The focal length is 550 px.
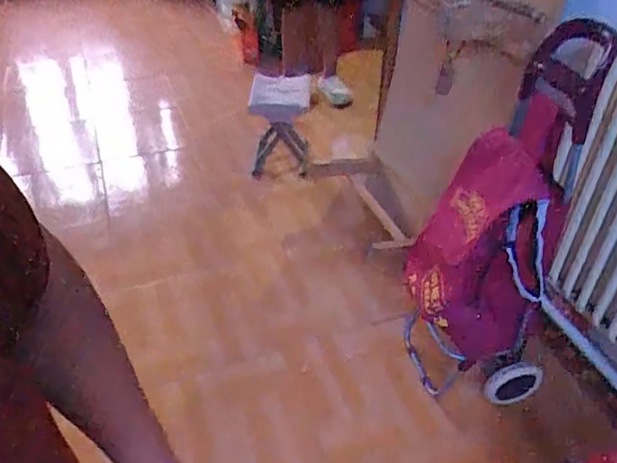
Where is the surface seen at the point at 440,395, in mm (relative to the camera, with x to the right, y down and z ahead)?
(323, 402, 1358)

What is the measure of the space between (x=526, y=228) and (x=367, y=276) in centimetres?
54.7

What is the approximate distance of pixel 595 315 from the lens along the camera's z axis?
3.936ft

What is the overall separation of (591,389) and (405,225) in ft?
2.040

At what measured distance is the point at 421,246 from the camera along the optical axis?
1294 mm

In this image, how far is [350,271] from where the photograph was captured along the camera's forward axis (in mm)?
1572

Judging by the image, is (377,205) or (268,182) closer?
(377,205)

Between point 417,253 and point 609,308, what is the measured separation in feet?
1.391

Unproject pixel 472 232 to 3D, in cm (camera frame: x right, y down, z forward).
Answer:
(33.9, 0.2, 115.2)

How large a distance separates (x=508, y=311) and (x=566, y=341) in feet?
0.499

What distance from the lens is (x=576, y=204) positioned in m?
1.155

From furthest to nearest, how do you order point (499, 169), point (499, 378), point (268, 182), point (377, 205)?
1. point (268, 182)
2. point (377, 205)
3. point (499, 378)
4. point (499, 169)

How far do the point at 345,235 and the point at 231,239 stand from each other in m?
0.373

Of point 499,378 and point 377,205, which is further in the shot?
point 377,205

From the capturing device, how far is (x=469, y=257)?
1188mm

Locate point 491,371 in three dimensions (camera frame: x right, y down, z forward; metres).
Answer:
(0.428, 0.326, 1.294)

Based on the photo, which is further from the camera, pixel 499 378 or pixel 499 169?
pixel 499 378

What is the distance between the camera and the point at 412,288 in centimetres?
135.3

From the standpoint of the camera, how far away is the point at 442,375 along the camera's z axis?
1349 mm

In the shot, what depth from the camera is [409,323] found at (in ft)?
4.583

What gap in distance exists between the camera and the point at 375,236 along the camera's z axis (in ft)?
5.140

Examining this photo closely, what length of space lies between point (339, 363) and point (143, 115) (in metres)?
1.648

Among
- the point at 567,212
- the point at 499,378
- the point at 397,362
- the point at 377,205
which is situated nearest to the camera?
the point at 567,212
